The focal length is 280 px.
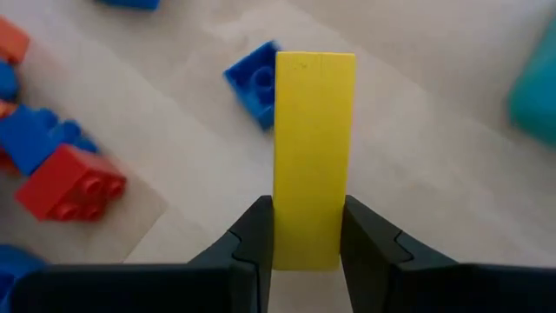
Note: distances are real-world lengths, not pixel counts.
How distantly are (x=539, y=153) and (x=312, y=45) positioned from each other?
0.447ft

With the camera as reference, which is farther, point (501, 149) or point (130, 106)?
point (130, 106)

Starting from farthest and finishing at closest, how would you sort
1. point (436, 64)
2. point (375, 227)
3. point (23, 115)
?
point (436, 64)
point (23, 115)
point (375, 227)

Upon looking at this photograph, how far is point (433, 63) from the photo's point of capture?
16.2 centimetres

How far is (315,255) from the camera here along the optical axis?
3.72 inches

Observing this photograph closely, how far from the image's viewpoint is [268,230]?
7.7cm

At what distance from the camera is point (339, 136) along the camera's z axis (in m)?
0.09

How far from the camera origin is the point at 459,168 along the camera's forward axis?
148 mm

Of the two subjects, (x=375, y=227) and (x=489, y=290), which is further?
(x=375, y=227)

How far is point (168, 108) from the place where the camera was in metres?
0.17

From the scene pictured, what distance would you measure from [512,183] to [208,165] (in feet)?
0.53

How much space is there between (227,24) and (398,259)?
0.17 meters

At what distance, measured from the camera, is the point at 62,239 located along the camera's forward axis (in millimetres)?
153

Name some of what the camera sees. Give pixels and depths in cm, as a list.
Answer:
- long yellow bar (314, 130): 8.8 cm

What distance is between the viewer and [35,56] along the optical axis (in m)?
0.18

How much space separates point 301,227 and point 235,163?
7.4 centimetres

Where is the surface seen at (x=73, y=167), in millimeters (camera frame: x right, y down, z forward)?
(-96, 4, 129)

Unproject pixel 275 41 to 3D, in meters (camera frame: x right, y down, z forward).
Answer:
(-0.002, -0.072, 0.173)
